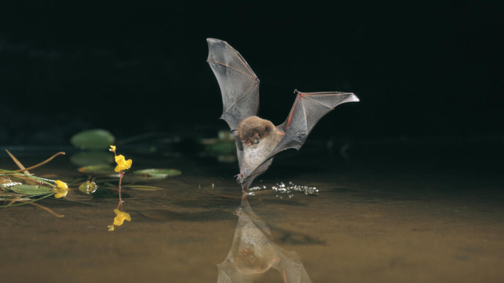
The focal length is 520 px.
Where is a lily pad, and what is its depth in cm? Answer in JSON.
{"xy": [158, 172], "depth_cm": 50.3}
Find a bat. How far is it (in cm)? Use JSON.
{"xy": [247, 108], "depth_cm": 44.7}
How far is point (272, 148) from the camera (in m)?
0.41
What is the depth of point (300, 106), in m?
0.41
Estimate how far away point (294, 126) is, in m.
0.41
